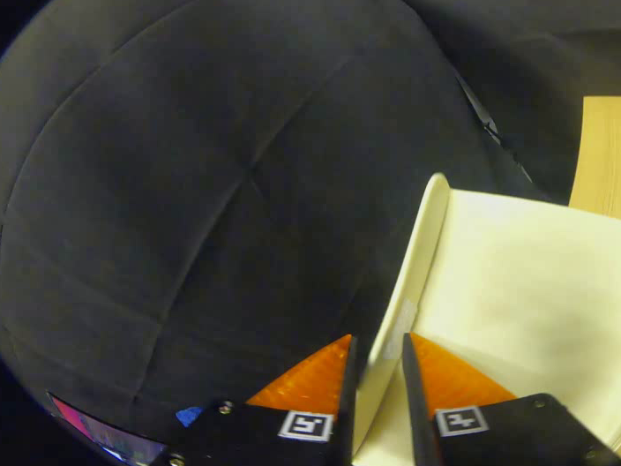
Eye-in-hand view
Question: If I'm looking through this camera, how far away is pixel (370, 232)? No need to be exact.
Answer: 572 millimetres.

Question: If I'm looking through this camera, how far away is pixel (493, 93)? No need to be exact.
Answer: 591 millimetres.

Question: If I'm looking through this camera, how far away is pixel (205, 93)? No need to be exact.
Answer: 393 millimetres.

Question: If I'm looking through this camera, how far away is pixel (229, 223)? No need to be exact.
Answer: 461 millimetres.

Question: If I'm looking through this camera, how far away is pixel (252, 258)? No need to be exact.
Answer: 490 millimetres.

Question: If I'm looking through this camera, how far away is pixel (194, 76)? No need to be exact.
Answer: 376 millimetres.

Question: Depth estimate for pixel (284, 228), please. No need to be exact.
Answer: 502 millimetres.

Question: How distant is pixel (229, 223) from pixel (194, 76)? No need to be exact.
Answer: 285 millimetres.

